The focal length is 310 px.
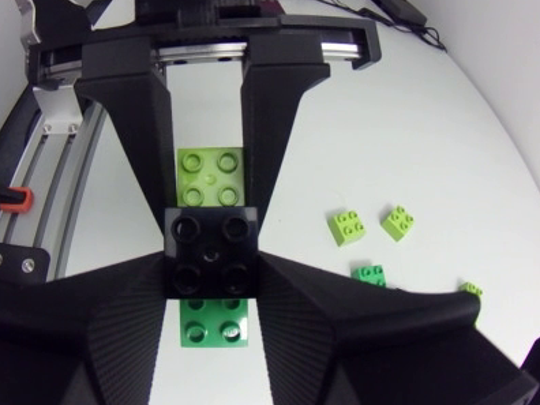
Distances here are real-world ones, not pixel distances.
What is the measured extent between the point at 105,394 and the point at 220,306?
7.1 centimetres

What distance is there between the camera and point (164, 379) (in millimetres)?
237

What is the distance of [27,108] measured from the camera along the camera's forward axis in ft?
4.02

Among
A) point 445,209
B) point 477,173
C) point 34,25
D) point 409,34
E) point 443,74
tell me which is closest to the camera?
point 34,25

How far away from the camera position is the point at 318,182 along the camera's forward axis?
392 millimetres

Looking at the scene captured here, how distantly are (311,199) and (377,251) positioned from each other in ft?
0.34

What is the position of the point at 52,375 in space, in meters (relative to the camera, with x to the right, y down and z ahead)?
(-0.025, 0.023, 0.027)

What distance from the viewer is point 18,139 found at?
1.11 metres

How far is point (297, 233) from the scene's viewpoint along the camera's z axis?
347mm

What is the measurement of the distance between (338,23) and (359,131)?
362mm

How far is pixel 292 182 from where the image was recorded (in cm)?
38.4

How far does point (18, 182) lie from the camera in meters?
0.26

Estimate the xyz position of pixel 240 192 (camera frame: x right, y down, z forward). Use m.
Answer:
(-0.013, -0.004, 0.142)

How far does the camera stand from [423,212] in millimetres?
401

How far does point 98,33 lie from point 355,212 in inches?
12.38

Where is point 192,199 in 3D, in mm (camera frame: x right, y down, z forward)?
(-35, -1, 138)

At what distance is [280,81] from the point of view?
108mm

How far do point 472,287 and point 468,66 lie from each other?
0.71 meters

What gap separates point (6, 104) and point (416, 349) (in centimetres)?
178.5

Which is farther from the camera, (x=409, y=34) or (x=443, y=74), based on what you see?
(x=409, y=34)

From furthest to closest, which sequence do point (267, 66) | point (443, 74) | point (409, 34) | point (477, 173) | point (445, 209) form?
point (409, 34) → point (443, 74) → point (477, 173) → point (445, 209) → point (267, 66)

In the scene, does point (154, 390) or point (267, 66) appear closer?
point (267, 66)

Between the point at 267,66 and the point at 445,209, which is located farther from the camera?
the point at 445,209
